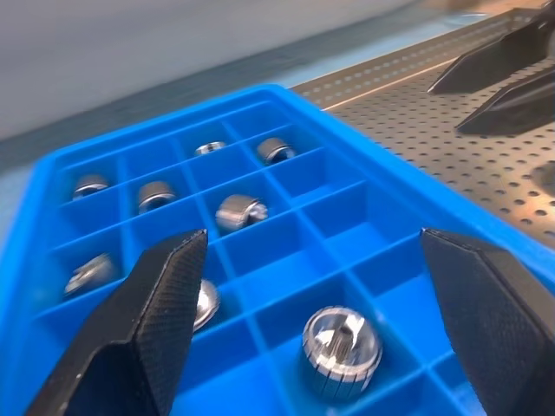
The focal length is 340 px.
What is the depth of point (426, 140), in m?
0.324
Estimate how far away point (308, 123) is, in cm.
28.1
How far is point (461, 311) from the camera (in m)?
0.080
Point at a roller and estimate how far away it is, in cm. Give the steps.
Location: (340, 347)
Edges: (304, 353), (381, 353)
Span in pixels = 381 − 304 = 77 px
Physical span ≈ 3.4 cm
Distance from the camera = focal length × physical span / span in pixels = 340 × 3.4 / 77 = 15.0 cm
